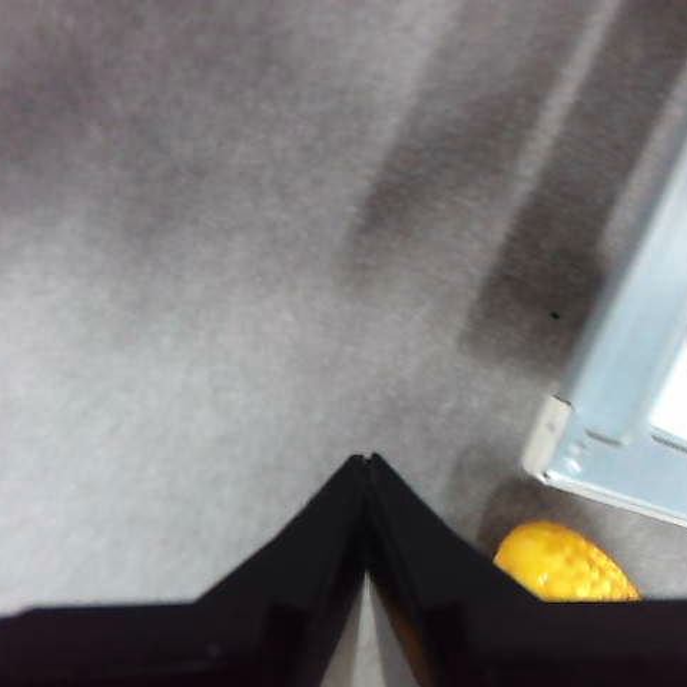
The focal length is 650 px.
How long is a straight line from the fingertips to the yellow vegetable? 10.1cm
